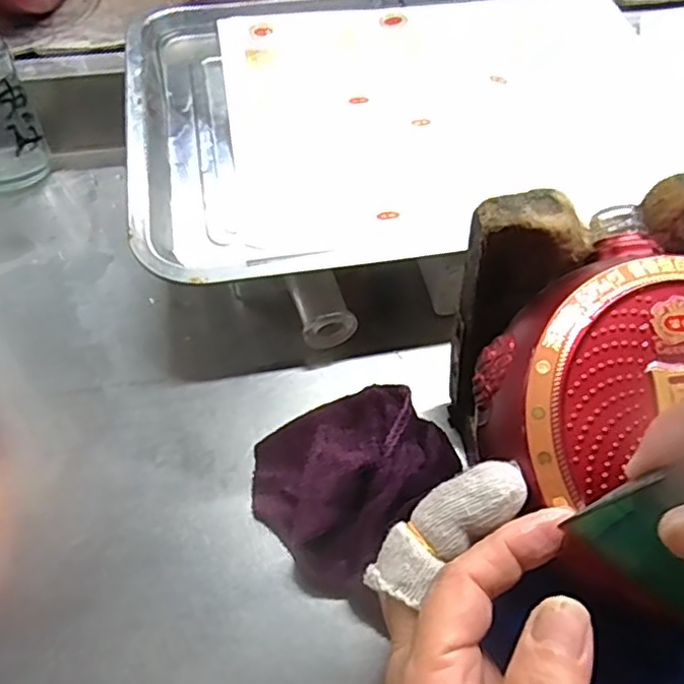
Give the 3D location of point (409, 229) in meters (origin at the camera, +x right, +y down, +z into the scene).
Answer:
(0.037, -0.062, 0.361)

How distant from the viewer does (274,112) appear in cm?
43.4

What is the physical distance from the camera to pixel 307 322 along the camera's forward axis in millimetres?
367

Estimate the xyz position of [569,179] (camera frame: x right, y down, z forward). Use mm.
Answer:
(190, -136, 542)

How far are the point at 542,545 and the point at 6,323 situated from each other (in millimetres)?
333

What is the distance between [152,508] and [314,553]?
0.090 metres

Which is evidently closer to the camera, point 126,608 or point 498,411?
point 498,411

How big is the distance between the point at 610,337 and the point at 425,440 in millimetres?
118

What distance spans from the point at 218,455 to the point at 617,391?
208 mm

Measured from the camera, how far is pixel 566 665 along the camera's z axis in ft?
0.601

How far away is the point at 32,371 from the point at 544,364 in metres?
0.292

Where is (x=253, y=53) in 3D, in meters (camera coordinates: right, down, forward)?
(-0.061, -0.200, 0.455)

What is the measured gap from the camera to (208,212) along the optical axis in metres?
0.377

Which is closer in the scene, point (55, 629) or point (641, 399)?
point (641, 399)

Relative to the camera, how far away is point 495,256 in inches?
10.76

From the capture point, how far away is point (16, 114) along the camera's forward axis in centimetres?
43.6

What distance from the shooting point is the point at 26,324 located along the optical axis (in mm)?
396

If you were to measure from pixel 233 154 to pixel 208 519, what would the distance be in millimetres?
221

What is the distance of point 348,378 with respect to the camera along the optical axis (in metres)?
0.377

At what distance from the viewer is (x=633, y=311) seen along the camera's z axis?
24.0 cm

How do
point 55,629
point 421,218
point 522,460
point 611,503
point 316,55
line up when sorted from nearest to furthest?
1. point 611,503
2. point 522,460
3. point 55,629
4. point 421,218
5. point 316,55

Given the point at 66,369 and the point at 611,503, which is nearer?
the point at 611,503

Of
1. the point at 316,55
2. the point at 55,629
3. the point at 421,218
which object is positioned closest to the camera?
the point at 55,629
